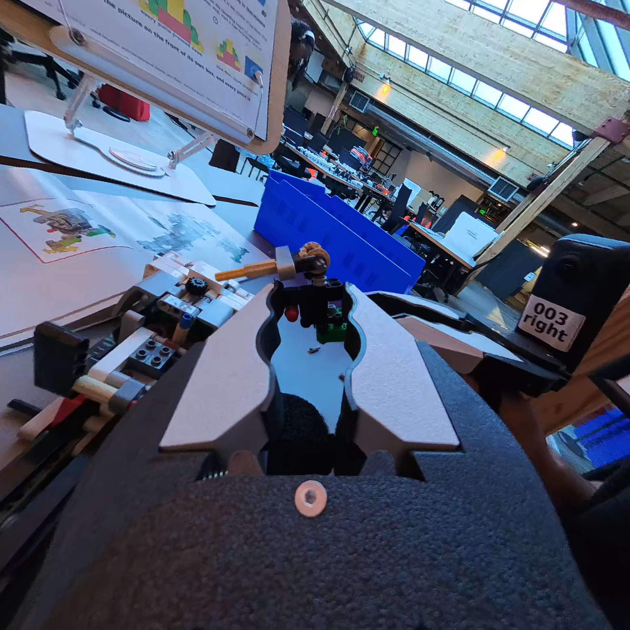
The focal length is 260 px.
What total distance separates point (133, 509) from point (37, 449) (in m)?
0.103

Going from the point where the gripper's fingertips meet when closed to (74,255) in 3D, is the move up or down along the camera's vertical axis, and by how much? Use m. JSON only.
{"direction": "up", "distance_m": 0.032}

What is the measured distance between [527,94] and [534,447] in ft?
19.199

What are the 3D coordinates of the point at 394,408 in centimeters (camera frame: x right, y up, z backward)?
(2.1, -2.5, -7.1)

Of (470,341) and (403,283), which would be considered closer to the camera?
(470,341)

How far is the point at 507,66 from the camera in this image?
395.5 cm

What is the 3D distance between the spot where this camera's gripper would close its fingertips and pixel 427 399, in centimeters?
9.3

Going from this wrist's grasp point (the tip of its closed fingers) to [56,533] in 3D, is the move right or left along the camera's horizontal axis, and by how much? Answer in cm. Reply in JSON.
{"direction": "left", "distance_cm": 4.7}

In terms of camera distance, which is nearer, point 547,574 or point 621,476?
point 547,574

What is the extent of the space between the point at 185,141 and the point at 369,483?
4332mm

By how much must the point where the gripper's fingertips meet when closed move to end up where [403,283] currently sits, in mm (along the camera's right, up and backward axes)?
(124, 30, -216)

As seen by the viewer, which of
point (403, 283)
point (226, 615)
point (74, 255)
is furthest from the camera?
point (403, 283)

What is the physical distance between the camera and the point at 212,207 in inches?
17.85

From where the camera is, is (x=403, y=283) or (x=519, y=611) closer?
(x=519, y=611)

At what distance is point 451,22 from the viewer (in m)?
4.153

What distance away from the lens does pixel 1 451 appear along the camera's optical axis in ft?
0.400

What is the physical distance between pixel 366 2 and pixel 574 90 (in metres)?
3.678

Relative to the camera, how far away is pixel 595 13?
329.4 cm

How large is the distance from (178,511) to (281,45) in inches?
22.72

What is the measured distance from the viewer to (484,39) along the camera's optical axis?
4.016 metres

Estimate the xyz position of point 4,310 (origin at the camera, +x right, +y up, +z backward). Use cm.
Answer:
(-19.0, 0.3, -16.2)

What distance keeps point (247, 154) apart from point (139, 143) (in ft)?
3.283

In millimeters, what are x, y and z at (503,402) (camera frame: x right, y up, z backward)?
(127, -58, -177)

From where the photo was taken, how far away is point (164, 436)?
0.064 m

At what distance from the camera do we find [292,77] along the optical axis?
3323 millimetres

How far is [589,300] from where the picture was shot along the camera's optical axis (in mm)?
174

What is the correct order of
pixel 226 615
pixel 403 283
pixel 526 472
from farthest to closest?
pixel 403 283 → pixel 526 472 → pixel 226 615
